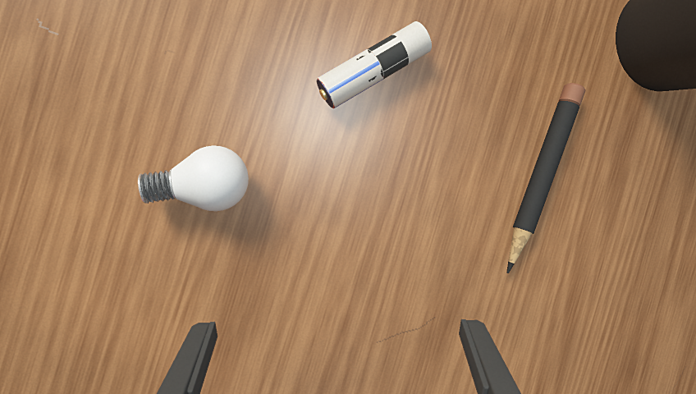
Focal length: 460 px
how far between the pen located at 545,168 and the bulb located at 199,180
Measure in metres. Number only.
0.151

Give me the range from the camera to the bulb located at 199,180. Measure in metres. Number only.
0.166

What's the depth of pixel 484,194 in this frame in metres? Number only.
0.215

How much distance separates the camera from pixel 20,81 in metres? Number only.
0.176

